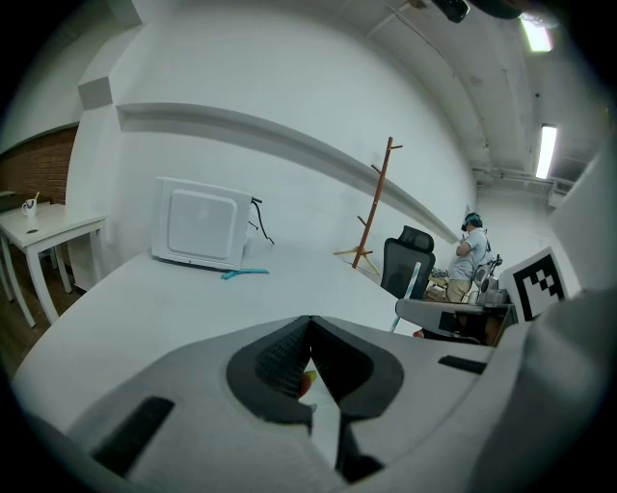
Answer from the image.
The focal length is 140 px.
Find the distance between the point at x=385, y=159 and the camera. [cm] Round it. Digits only. 88
Please compute the straight-line distance between the point at x=385, y=159 and the point at x=388, y=273. [cm] Round it. Digits only. 87
What is the distance between the camera and the point at x=327, y=226? [cm] Round it. Digits only. 117
